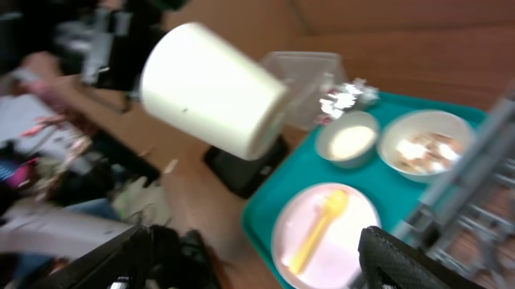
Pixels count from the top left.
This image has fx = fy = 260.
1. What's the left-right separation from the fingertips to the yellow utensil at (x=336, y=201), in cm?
right 13.9 cm
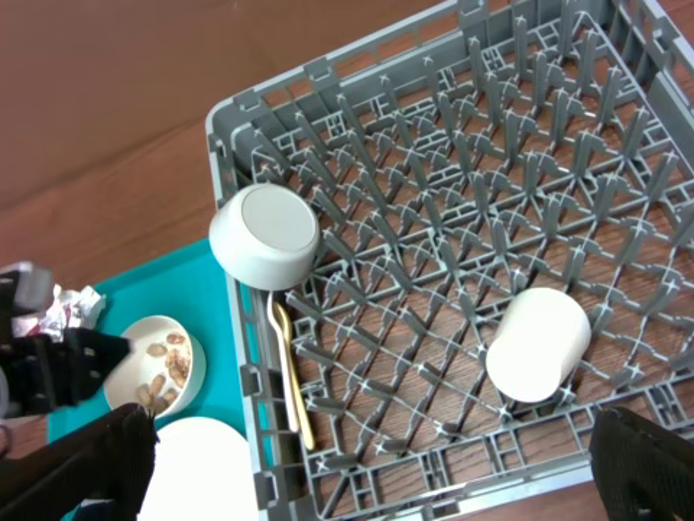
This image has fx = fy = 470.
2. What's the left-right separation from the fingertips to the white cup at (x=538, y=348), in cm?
right 12.2 cm
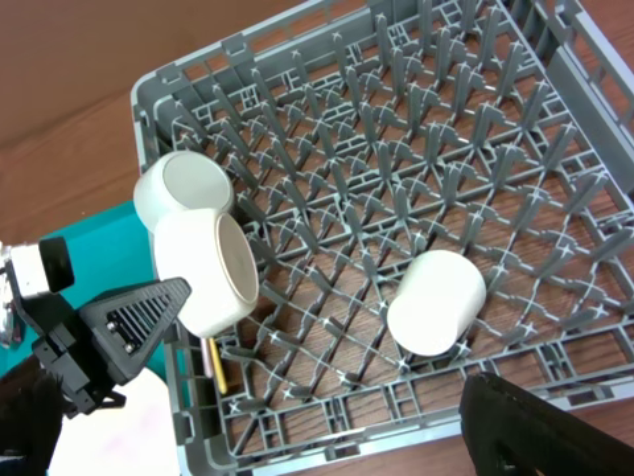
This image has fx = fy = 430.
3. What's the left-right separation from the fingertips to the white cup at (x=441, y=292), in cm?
right 14.7 cm
